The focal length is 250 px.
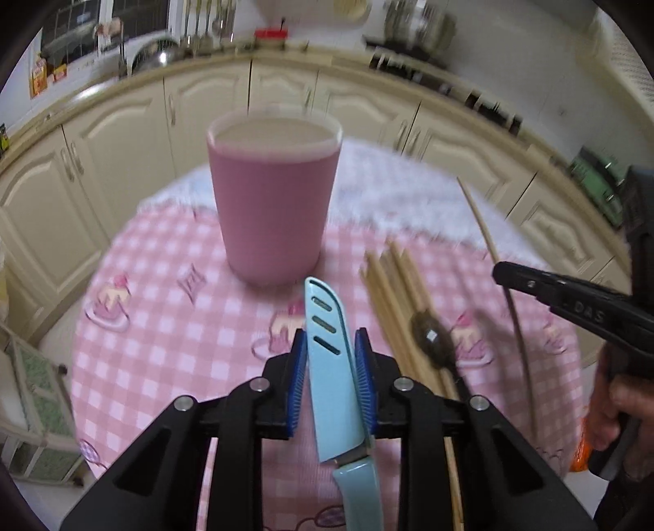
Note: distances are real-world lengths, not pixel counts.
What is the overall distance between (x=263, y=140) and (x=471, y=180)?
0.72 metres

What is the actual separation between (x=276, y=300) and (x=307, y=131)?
123 mm

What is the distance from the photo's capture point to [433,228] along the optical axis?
26.2cm

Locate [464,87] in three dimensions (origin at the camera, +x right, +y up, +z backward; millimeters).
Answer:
(446, 616, -573)

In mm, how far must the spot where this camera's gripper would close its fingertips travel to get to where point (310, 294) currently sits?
27

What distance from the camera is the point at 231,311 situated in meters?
0.17

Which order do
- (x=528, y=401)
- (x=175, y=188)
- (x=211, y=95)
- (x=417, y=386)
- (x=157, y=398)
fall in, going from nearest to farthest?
1. (x=417, y=386)
2. (x=157, y=398)
3. (x=528, y=401)
4. (x=175, y=188)
5. (x=211, y=95)

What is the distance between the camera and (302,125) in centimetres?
15.0

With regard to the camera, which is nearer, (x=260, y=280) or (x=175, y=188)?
(x=260, y=280)

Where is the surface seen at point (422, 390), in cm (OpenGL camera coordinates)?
(3.2, -4.0, -7.5)

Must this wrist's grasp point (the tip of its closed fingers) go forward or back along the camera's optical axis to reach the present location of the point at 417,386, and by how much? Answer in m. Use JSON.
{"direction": "back", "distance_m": 0.053}

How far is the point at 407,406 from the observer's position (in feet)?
0.23

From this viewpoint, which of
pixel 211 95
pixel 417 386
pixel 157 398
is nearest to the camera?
pixel 417 386

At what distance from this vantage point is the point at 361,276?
210mm

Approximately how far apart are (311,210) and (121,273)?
17.8 centimetres

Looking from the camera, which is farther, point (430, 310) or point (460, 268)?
point (460, 268)

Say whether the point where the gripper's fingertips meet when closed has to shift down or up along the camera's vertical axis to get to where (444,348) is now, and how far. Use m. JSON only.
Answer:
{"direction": "down", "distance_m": 0.020}

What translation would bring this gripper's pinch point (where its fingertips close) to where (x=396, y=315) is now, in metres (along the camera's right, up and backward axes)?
(0.051, 0.003, -0.056)

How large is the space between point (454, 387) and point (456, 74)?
1344 millimetres

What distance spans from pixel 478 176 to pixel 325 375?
2.530 ft

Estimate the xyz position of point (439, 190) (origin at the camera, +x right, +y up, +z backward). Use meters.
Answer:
(0.158, 0.119, -0.324)

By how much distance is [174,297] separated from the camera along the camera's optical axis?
16.7 centimetres

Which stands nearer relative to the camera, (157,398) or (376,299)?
(157,398)

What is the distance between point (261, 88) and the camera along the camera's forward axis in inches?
35.04

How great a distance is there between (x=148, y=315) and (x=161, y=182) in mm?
1055

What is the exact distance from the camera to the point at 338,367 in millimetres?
116

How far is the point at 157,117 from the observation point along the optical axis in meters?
0.67
